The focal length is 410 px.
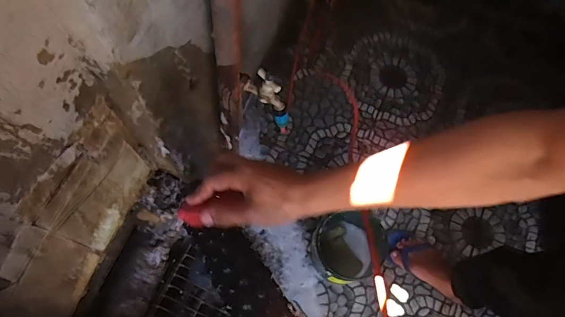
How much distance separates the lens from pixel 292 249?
115.0cm

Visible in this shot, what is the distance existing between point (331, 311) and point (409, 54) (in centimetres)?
90.7

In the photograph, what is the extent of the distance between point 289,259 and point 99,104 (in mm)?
697

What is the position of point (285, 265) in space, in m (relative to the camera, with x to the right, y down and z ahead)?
(0.008, 0.298, 1.134)

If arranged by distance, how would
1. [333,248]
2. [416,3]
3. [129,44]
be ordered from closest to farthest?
[129,44]
[333,248]
[416,3]

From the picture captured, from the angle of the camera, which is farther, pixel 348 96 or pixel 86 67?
pixel 348 96

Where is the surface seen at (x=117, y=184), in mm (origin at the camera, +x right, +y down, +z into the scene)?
(-318, 51, 784)

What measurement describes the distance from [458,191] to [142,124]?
0.52 meters

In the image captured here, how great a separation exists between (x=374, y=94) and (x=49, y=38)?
101.1cm

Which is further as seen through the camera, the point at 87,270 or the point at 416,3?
the point at 416,3

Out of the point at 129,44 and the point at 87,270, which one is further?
the point at 87,270

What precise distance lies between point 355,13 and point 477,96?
53.7 cm

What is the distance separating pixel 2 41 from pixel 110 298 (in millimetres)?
658

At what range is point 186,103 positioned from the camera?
29.57 inches

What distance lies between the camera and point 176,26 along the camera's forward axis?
0.59m

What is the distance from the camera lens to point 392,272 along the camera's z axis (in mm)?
1131

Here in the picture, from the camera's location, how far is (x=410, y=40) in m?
1.41

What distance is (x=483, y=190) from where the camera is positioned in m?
0.39

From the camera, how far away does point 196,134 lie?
0.89 m

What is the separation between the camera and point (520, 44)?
1252mm

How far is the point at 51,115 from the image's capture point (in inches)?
21.13

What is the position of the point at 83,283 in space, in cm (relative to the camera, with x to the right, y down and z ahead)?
(-37.5, 23.6, 76.8)

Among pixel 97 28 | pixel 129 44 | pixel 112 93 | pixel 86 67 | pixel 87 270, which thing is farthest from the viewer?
pixel 87 270
